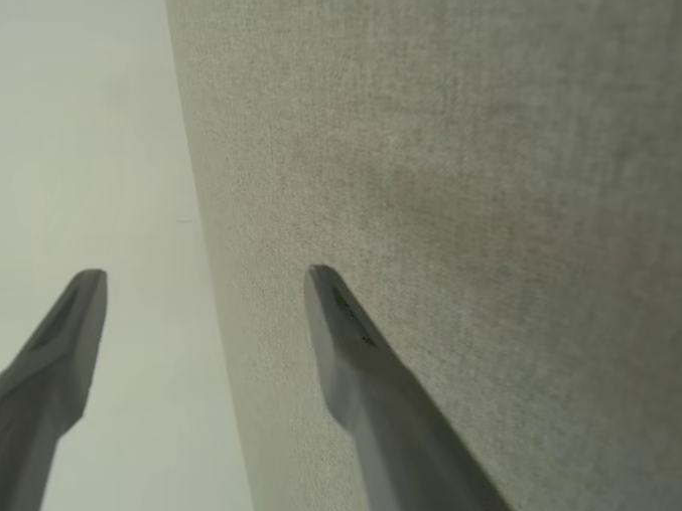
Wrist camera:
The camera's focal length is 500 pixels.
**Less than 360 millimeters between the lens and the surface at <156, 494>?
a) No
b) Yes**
a)

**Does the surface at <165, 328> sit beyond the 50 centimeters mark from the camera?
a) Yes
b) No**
a)

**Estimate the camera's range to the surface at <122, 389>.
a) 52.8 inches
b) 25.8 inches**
b)

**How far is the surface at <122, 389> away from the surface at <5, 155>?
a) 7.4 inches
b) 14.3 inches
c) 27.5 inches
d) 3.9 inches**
b)

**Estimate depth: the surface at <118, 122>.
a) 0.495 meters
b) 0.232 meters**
a)

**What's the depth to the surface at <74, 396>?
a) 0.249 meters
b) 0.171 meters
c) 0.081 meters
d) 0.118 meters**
c)

